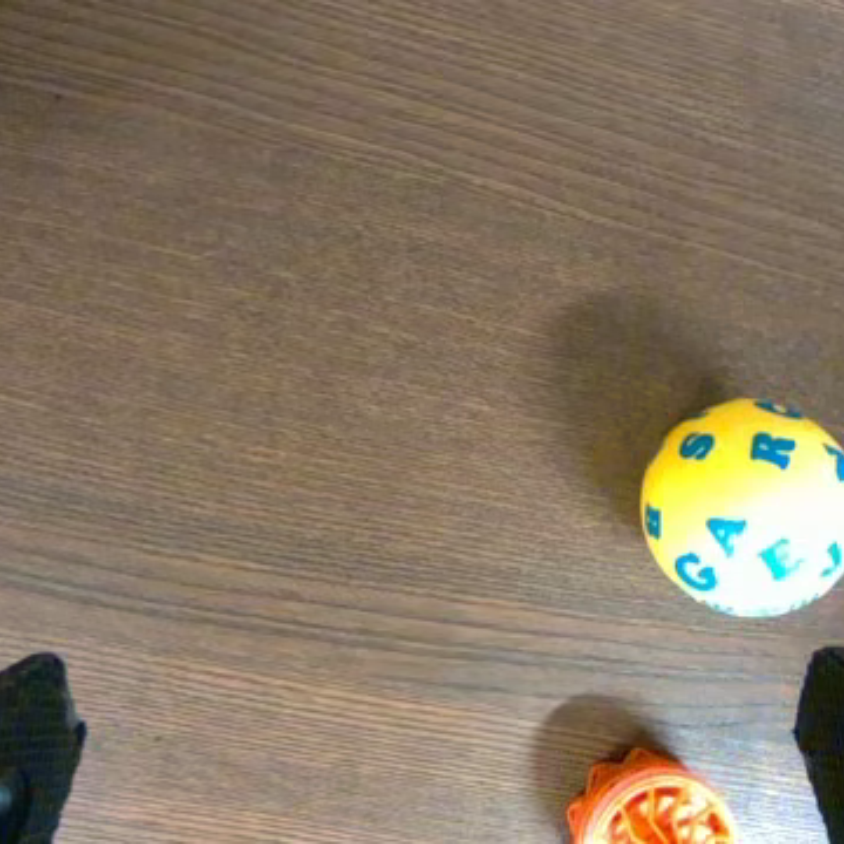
Input: Say the yellow ball is blown leftward. Does it drift toward the edge or the middle of the image?
Output: the middle
Input: Where would the yellow ball land, bottom or top, once the image is given a quarter-turn clockwise?
Output: bottom
